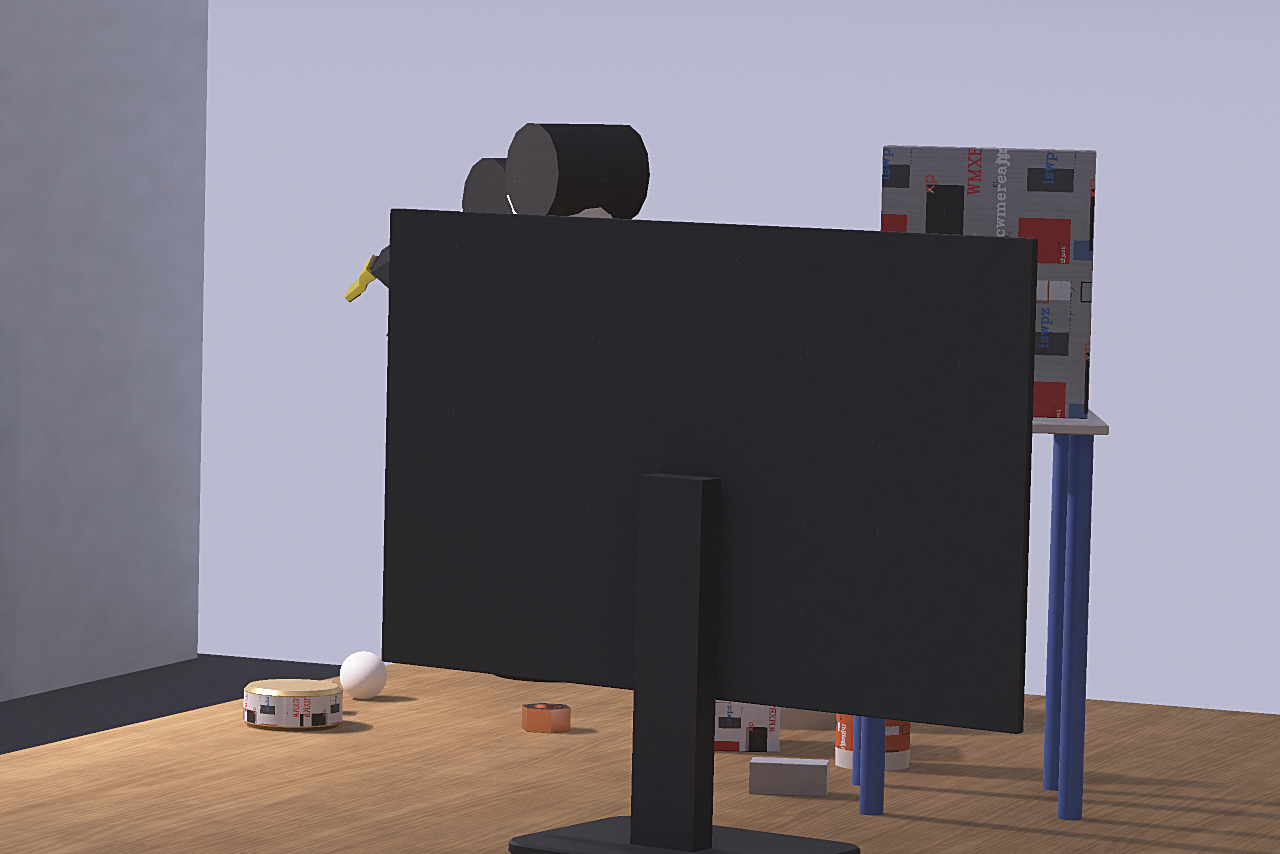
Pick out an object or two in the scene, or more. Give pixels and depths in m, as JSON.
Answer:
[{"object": "nut", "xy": [546, 718], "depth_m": 4.105}, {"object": "ball", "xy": [363, 675], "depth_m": 4.270}]

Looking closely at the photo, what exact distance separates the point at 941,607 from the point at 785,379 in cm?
20.4

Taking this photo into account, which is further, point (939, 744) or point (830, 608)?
point (939, 744)

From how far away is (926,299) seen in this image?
334.5 cm

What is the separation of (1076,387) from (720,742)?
503mm

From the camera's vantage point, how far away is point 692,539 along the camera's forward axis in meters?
3.435

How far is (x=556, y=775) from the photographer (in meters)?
3.867

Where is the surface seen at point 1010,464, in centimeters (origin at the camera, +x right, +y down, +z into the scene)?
(25.7, 2.6, 331.3)

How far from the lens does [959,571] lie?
3341 mm

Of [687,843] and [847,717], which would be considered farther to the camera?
[847,717]

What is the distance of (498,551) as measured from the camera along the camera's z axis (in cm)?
356.6

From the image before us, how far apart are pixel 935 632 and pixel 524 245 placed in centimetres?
44.4

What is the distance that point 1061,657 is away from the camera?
3.840 metres

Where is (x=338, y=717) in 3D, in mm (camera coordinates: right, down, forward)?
(-259, 250, 4103)

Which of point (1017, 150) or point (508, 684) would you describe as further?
point (508, 684)

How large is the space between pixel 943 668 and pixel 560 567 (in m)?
0.334

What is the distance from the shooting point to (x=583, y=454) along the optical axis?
351.7 centimetres

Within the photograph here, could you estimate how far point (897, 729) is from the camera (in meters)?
3.938
